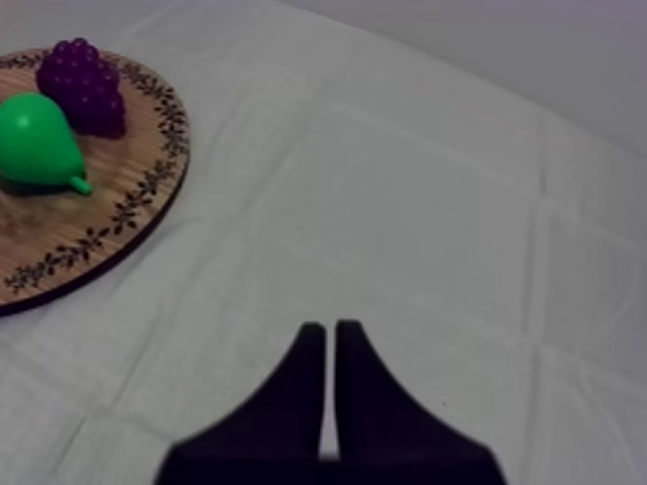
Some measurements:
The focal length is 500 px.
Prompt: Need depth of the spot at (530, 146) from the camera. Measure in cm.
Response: 50.7cm

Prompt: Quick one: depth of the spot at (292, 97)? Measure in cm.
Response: 46.8cm

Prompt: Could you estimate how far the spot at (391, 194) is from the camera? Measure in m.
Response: 0.403m

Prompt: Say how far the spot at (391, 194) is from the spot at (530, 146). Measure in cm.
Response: 20.9cm

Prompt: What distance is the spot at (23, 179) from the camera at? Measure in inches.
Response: 12.3in

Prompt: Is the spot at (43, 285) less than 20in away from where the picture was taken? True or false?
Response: true

